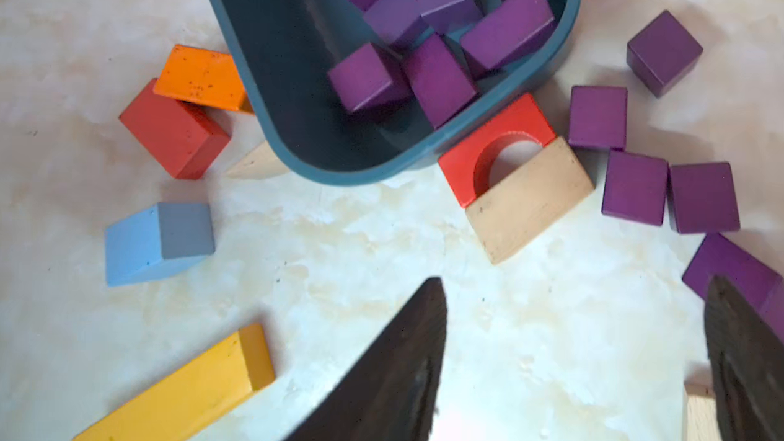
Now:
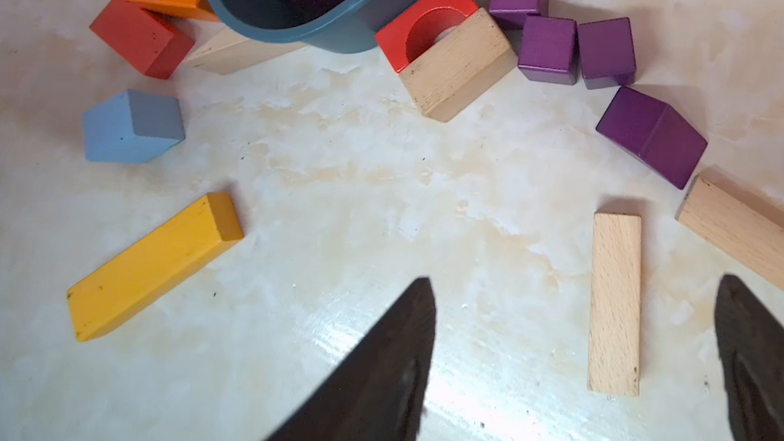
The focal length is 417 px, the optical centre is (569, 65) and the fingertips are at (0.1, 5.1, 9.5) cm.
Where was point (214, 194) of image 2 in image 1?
[246, 329]
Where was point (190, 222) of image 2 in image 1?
[218, 366]
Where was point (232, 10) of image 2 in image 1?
[285, 138]
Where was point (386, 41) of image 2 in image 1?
[449, 166]
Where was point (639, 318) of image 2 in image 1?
out of view
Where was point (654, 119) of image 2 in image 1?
[763, 291]
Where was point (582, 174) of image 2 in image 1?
[666, 334]
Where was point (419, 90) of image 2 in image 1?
[489, 232]
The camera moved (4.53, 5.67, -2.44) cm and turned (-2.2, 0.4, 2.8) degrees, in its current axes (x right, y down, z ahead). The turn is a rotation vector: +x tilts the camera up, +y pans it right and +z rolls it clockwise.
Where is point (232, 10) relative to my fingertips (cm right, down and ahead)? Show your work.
In image 1: (285, 138)
Lens distortion: small
With the camera's turn undone = (285, 138) rotated by (2.2, -0.4, -2.8) degrees = (286, 136)
Parallax in y = 136 − 10 = 126 px
Pixels from centre = 136 − 65 = 71 px
Depth = (focal length × move down − pixels from centre × move ahead) / parallax = (417 × 5.67 − 71 × (-2.44)) / 126 = (2364.39 − (-173.24)) / 126 = 2537.63 / 126 = 20.1 cm
Right of the camera ≈ -16.4 cm
Down from the camera ≈ -2.5 cm
Offset = (right, down, depth) − fingertips = (-16.4, -2.5, 20.1) − (0.1, 5.1, 9.5) = (-16.5, -7.6, 10.6) cm
Would the fingertips close on that exact spot? no
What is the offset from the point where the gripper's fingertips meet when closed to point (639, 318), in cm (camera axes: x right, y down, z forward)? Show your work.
In image 1: out of view, so can't triangulate
Depth by eye ≈ 20.7 cm
Right of the camera ≈ 3.5 cm
Down from the camera ≈ 11.8 cm
Offset = (right, down, depth) − fingertips = (3.5, 11.8, 20.7) − (0.1, 5.1, 9.5) = (3.4, 6.7, 11.2) cm
Would the fingertips close on that exact spot? no
